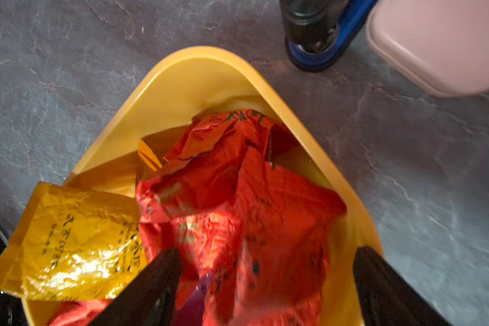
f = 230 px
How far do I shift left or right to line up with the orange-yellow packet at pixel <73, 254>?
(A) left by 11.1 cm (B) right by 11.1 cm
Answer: (A) left by 11.1 cm
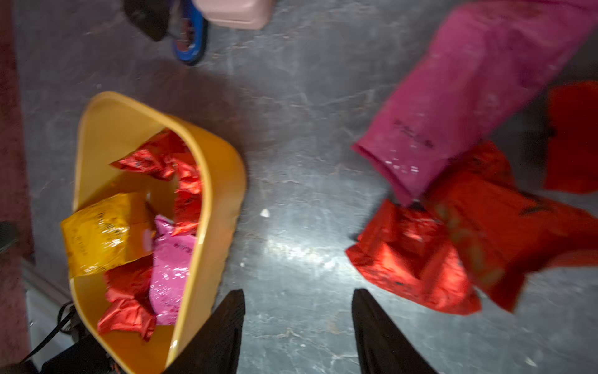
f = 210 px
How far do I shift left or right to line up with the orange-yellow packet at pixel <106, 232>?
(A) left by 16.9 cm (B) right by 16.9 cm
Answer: (A) left by 16.9 cm
